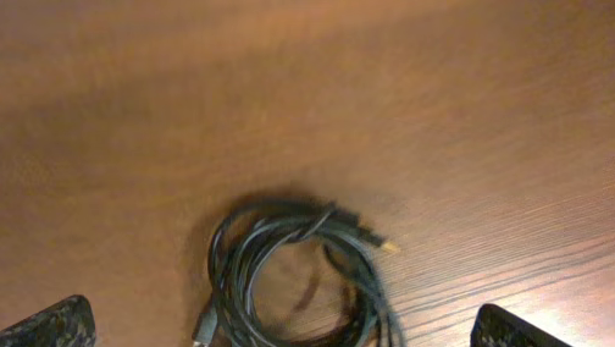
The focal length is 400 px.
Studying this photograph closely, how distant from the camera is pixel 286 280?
319 millimetres

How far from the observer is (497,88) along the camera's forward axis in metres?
0.38

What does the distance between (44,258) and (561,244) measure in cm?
44.0

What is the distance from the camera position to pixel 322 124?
0.34m

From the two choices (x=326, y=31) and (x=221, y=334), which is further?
(x=326, y=31)

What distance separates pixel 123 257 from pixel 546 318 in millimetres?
365

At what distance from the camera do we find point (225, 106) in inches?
13.01

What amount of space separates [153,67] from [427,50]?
9.65 inches

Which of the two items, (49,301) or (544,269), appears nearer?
(49,301)

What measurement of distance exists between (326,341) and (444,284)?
0.372ft

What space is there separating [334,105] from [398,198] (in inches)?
3.84

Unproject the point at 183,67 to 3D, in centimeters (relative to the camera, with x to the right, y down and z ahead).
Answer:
(-10.4, -8.8, 32.9)

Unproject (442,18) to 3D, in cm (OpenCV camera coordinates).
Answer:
(12.7, -14.5, 38.0)

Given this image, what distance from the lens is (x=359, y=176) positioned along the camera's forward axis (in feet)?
1.12

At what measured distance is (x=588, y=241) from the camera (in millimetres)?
374

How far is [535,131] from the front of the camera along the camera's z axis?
1.249 feet

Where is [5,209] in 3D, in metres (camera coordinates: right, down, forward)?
(-0.230, 0.027, 0.289)

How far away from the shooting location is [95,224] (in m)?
0.30

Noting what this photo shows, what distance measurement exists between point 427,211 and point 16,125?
0.34m

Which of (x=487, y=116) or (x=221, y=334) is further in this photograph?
(x=487, y=116)

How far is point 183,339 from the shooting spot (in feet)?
0.98
